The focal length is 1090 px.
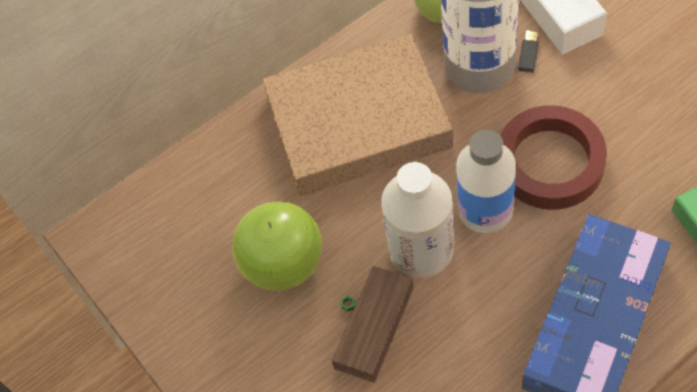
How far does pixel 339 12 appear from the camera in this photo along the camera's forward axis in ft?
5.43

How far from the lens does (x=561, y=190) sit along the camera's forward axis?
103.6 centimetres

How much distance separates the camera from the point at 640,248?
0.98m

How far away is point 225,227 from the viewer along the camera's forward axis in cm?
108.3

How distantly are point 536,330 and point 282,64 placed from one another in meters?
0.78

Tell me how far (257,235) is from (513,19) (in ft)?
1.06

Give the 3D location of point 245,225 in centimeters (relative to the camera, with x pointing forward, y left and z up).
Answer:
(100.1, 9.3, -2.7)

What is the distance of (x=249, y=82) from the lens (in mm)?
1630

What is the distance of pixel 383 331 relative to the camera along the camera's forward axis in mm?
987

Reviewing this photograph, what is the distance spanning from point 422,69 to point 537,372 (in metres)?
0.34

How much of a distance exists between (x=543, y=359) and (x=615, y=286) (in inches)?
3.79

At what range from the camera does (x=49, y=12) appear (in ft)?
4.21

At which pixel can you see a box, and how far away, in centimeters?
[358,114], 108.9 centimeters

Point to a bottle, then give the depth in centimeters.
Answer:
(485,183), 97.3 centimeters

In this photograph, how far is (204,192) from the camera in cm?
110.5

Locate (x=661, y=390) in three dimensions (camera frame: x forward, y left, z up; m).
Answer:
(1.786, -0.521, -0.324)
